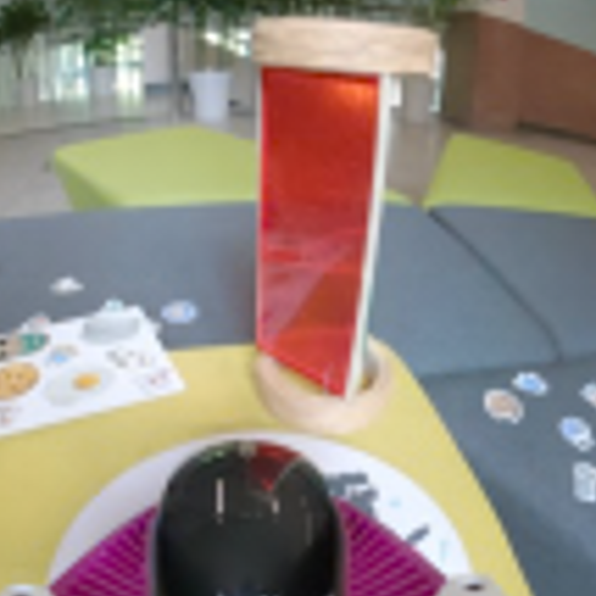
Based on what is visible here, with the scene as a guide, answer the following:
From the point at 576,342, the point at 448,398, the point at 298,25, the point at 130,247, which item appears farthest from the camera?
the point at 130,247

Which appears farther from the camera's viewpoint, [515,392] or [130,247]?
[130,247]

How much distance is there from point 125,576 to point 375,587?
2.35 inches

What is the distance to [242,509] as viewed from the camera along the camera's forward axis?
0.385 ft

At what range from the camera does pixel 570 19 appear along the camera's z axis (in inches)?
187.90

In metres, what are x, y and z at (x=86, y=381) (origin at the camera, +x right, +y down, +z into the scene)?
(-0.162, 0.064, 0.348)

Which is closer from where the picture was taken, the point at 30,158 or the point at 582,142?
the point at 30,158

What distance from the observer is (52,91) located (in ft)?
17.018

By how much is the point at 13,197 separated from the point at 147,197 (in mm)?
1798

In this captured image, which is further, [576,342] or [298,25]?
[576,342]

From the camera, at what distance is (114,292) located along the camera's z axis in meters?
0.554

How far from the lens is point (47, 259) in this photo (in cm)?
62.8

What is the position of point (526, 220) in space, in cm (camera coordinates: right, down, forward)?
(46.6, -15.9, 90.1)

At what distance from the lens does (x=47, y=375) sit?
34.9 cm

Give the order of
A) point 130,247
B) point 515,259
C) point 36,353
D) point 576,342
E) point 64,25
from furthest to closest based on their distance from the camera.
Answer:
point 64,25 → point 515,259 → point 130,247 → point 576,342 → point 36,353

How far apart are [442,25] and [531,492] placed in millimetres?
4996

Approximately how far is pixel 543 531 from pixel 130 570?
33.4cm

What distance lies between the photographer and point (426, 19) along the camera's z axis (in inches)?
149.39

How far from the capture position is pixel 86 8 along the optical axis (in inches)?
193.61

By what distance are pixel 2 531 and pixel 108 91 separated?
6061mm

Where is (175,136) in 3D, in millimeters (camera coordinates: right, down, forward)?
(-346, -476, 1338)

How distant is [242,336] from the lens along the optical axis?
0.494 meters

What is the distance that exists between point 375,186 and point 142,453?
218 mm
